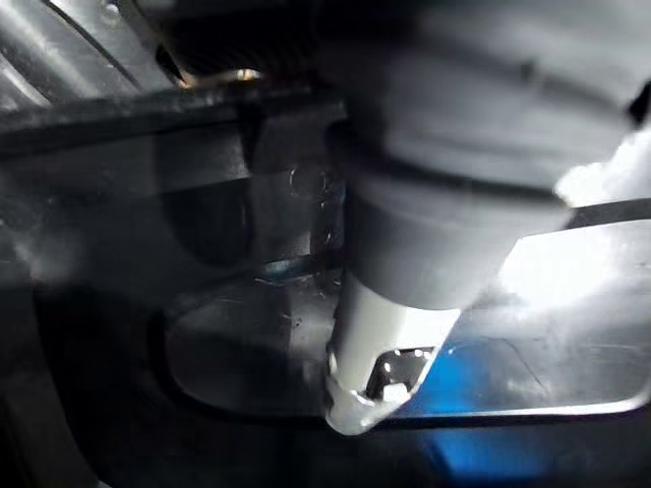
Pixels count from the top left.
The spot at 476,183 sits 69 mm from the camera.
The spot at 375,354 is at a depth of 66 mm.
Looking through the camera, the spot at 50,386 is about 104 mm away.
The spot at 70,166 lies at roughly 114 mm from the camera.
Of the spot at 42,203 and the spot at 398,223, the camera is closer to the spot at 398,223.
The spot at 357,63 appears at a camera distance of 41 mm.
